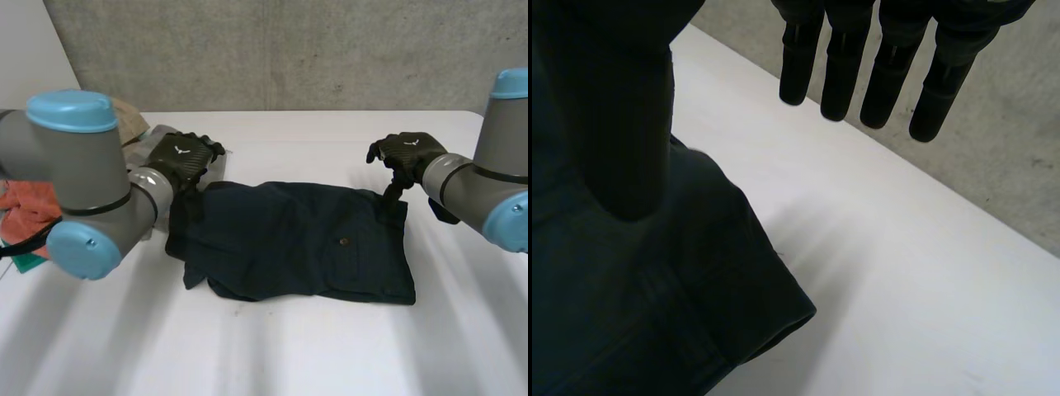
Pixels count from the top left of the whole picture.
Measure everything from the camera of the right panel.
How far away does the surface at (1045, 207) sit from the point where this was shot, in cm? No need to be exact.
51
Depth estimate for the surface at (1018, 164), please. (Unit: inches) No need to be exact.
20
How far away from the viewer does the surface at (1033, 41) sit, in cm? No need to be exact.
45
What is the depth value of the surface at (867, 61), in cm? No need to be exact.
57
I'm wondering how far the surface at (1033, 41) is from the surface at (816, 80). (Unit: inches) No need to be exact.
13
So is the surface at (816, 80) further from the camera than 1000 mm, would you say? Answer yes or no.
no
